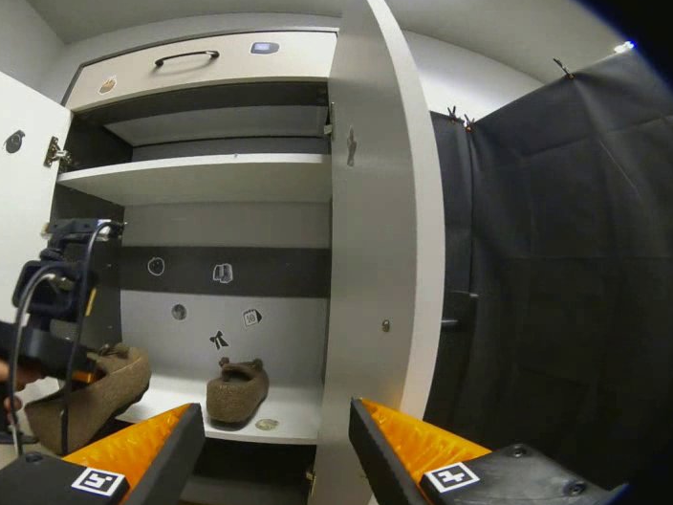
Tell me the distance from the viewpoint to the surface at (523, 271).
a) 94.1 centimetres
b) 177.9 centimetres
a
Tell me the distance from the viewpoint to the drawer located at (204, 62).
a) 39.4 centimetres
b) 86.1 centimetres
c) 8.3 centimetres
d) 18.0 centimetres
a
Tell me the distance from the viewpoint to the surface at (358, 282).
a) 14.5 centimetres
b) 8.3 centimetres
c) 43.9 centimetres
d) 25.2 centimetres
d
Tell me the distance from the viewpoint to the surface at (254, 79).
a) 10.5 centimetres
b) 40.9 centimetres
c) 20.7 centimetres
b
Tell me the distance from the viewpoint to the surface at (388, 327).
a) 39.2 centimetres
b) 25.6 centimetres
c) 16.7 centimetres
c
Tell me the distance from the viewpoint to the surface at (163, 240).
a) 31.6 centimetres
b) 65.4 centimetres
b
